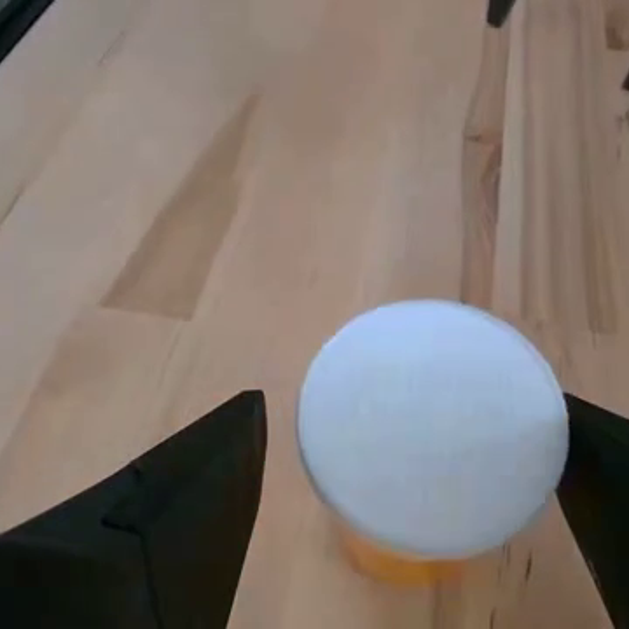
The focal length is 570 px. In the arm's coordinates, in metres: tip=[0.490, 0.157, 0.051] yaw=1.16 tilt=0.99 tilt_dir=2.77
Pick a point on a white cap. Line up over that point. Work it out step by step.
White cap: at (432, 409)
Spot straight below the gripper: (415, 412)
Error right in the image ≈ 0.002 m
Error up in the image ≈ -0.006 m
Image right, in the arm's axes = (cos(yaw), sin(yaw)) = (cos(1.16), sin(1.16)) = (0.399, 0.917)
Image up, in the arm's axes = (-sin(yaw), cos(yaw)) = (-0.917, 0.399)
Move = error right × image right + error up × image up = 0.002 × (0.399, 0.917) + (-0.006) × (-0.917, 0.399) = (0.006, -0.001) m
Goal = tip + move = (0.490, 0.157) + (0.006, -0.001) = (0.496, 0.156) m
Distance to move = √(0.006² + (-0.001)²) = 0.006 m
Lined up before moving (within 0.02 m)? 0.006 < 0.02, so yes
